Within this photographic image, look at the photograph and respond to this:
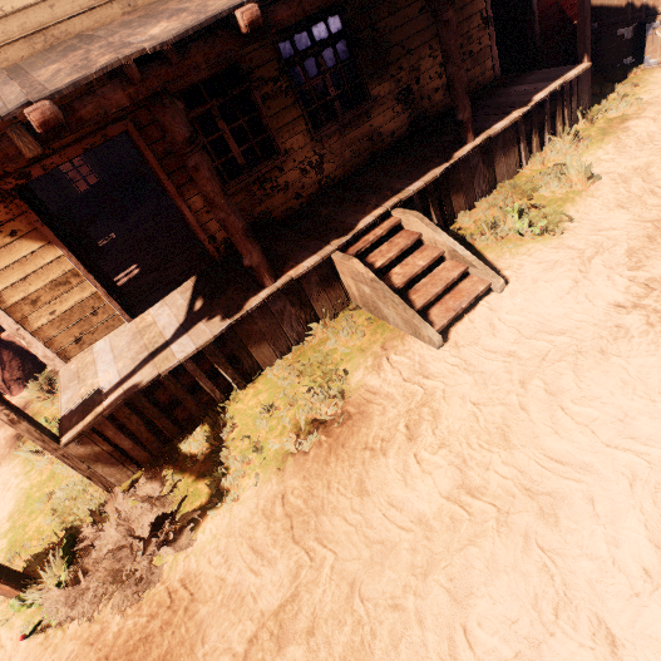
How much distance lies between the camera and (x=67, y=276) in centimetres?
570

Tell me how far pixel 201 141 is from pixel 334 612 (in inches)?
180

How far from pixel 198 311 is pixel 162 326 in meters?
0.58

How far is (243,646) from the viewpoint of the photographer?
10.6 feet

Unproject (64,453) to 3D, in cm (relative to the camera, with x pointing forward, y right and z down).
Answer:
(470, -302, 139)

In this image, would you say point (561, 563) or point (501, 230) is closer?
point (561, 563)

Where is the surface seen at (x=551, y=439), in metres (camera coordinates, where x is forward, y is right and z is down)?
(3.42, 1.91, 0.94)

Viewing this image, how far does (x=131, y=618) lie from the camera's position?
3809mm

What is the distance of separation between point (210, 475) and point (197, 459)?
0.38 m

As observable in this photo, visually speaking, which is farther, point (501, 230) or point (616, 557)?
point (501, 230)

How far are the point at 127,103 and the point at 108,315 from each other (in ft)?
11.2

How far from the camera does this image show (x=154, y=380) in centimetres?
482

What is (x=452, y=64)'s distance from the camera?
562 cm

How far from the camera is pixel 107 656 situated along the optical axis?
3633 millimetres

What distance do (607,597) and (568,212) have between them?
16.0 feet

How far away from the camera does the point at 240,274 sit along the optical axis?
600 centimetres

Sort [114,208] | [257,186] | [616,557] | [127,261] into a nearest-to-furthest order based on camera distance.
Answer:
[616,557] → [257,186] → [127,261] → [114,208]

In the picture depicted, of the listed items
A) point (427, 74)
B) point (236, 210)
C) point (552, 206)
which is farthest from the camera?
point (427, 74)

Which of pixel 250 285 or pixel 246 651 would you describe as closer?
pixel 246 651

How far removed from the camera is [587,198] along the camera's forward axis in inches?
224

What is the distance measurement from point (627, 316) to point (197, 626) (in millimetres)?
4970

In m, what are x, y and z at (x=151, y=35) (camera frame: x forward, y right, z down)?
(3.70, -1.64, -2.71)

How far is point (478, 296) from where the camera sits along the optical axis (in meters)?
4.92
